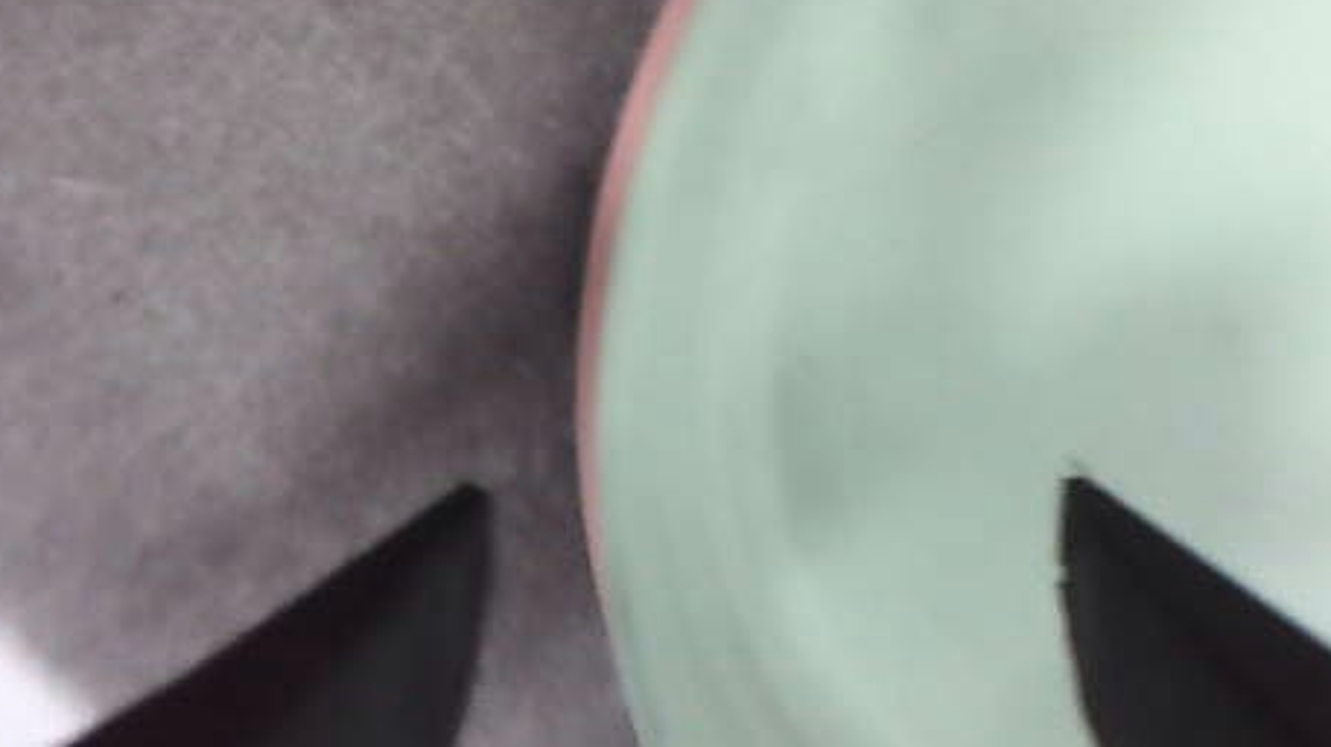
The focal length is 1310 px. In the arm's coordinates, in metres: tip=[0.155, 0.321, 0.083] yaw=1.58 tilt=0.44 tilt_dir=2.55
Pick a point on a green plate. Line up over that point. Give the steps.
Green plate: pixel (1163, 97)
Spot straight below the gripper: (690, 443)
Offset right in the picture ≈ 0.072 m
Offset up in the picture ≈ 0.046 m
Picture right, in the arm's axes = (cos(yaw), sin(yaw)) = (cos(1.58), sin(1.58)) = (-0.009, 1.000)
Picture up, in the arm's axes = (-sin(yaw), cos(yaw)) = (-1.000, -0.009)
Move = offset right × picture right + offset up × picture up = 0.072 × (-0.009, 1.000) + 0.046 × (-1.000, -0.009) = (-0.047, 0.072) m
Goal = tip + move = (0.155, 0.321) + (-0.047, 0.072) = (0.108, 0.393) m
Distance to move = √((-0.047)² + 0.072²) = 0.086 m
Lined up already (within 0.02 m)? 0.086 ≥ 0.02, so no
